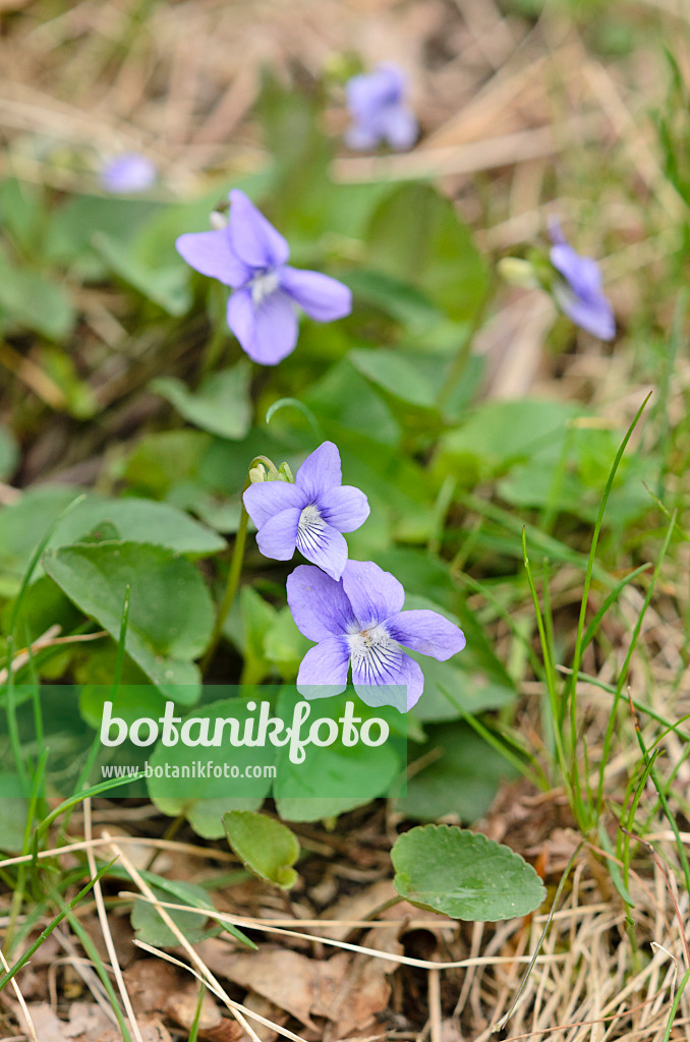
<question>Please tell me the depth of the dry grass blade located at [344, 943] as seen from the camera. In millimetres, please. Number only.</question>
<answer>164</answer>
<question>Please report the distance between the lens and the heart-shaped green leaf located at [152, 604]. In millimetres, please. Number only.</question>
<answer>181</answer>
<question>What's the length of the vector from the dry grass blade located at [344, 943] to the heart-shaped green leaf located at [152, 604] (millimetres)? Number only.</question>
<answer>57</answer>
